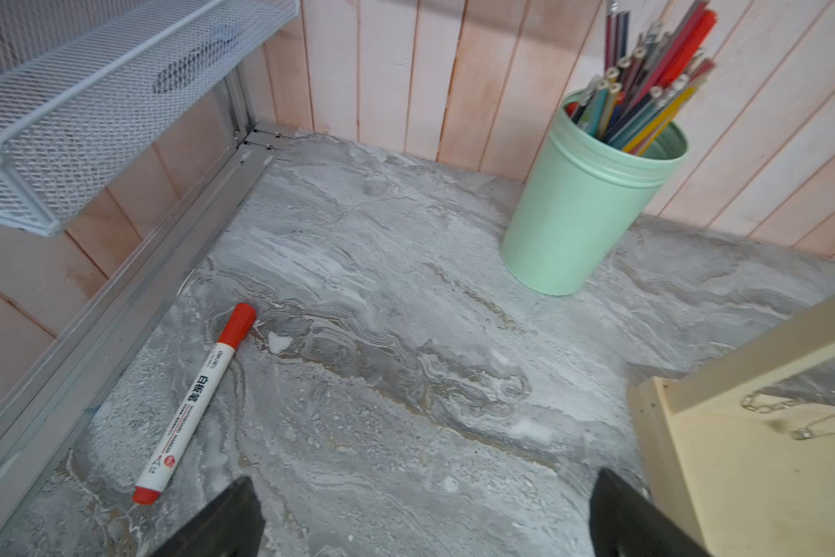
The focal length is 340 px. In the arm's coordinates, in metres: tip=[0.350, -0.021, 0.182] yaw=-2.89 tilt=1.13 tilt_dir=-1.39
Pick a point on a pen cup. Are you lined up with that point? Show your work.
Pen cup: at (591, 186)
Where the gripper would land, going straight down: (388, 536)
Offset right in the image ~ 0.141 m
Offset up in the image ~ 0.208 m
Image right, in the arm's axes = (cos(yaw), sin(yaw)) = (cos(-2.89), sin(-2.89)) = (-0.969, -0.249)
Image up, in the arm's axes = (-sin(yaw), cos(yaw)) = (0.249, -0.969)
Move = offset right * image right + offset up * image up = 0.141 * (-0.969, -0.249) + 0.208 * (0.249, -0.969) = (-0.085, -0.237) m
Goal = tip + move = (0.350, -0.021) + (-0.085, -0.237) = (0.265, -0.258) m
Distance to move = sqrt((-0.085)**2 + (-0.237)**2) = 0.252 m
Lined up (within 0.02 m)? 0.252 >= 0.02, so no
